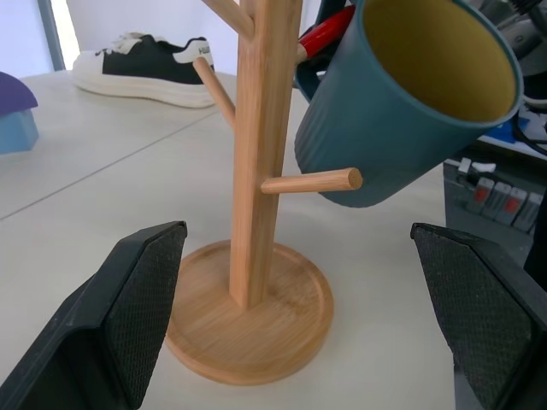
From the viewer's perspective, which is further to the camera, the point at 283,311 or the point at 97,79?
the point at 97,79

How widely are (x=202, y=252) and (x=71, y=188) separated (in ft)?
0.605

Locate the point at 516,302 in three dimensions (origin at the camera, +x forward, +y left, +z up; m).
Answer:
(0.062, -0.045, -0.018)

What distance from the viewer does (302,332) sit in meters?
0.228

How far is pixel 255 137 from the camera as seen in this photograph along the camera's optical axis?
0.168 m

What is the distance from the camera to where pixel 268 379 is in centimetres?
20.4

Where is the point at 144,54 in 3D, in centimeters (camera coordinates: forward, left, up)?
(56.5, 21.7, 25.8)

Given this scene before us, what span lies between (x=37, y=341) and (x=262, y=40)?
0.442ft

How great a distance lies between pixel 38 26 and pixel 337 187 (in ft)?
3.563

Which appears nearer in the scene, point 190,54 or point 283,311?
point 283,311

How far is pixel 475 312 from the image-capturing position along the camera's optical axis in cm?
7.3

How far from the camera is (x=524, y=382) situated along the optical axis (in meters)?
0.061

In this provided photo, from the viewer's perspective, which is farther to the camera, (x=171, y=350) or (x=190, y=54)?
(x=190, y=54)

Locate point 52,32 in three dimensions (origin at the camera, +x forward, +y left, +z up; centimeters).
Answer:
(90.3, 59.8, 47.2)

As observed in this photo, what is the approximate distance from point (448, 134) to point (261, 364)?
0.542ft

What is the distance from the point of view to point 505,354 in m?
0.064

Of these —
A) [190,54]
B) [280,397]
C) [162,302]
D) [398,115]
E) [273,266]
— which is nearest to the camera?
[162,302]

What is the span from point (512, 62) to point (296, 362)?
201 millimetres

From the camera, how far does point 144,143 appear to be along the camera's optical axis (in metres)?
0.463

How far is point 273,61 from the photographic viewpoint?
151mm

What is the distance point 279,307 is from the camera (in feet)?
0.800

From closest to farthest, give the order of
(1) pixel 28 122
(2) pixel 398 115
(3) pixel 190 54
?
1. (2) pixel 398 115
2. (1) pixel 28 122
3. (3) pixel 190 54

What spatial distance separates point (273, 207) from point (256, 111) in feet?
0.196
